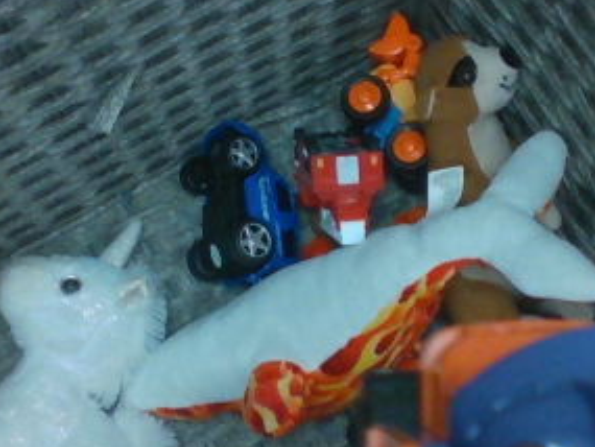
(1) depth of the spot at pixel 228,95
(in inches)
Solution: 25.1 inches.
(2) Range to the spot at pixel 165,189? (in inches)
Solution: 27.2 inches.
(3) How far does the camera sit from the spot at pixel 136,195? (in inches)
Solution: 27.2 inches.
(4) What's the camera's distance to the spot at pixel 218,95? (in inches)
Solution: 24.8 inches.
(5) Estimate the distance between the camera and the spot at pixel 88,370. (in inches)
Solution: 23.8 inches.
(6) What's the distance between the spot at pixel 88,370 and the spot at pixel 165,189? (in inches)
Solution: 5.0 inches.
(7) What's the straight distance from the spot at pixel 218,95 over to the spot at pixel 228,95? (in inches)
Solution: 0.4 inches.
